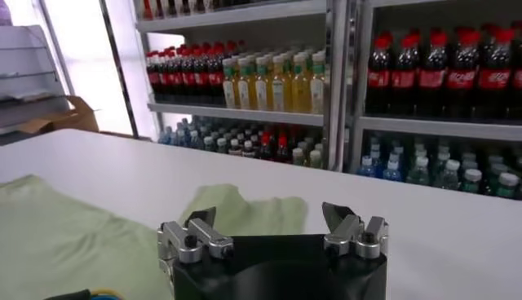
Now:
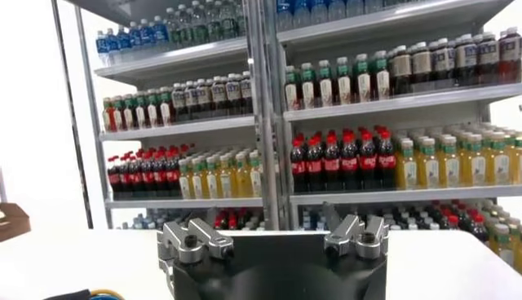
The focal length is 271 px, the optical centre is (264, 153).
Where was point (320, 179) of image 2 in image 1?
[409, 99]
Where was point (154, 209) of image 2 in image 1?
[198, 116]
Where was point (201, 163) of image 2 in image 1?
[249, 65]
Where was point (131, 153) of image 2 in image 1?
[172, 49]
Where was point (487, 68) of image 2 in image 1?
out of view
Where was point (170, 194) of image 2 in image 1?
[212, 101]
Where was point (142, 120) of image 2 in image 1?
[179, 4]
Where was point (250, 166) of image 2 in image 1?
[312, 73]
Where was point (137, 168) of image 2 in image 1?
[177, 67]
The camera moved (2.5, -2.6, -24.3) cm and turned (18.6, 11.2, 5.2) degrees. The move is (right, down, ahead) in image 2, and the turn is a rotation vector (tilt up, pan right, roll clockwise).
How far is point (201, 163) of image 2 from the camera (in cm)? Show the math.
In image 1: (249, 65)
Lens distortion: small
Corrected for the turn = (249, 65) rotated by (-18.6, -11.2, -5.2) degrees = (192, 159)
Shift in x = 192 − 201 = -9 px, too small to triangulate
Depth ≈ 127.1 cm
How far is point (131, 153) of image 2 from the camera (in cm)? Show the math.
In image 1: (172, 49)
Lens distortion: small
Corrected for the turn = (172, 49) rotated by (-18.6, -11.2, -5.2) degrees = (111, 148)
Shift in x = 111 − 131 = -20 px
Pixels from centre = 111 − 264 = -153 px
Depth = (focal length × move right − pixels from centre × move ahead) ÷ shift = (271 × 2.5 − (-153) × (-24.3)) ÷ (-20) = (677.5 − 3717.9) ÷ (-20) = -3040.4 ÷ (-20) = 152.0 cm
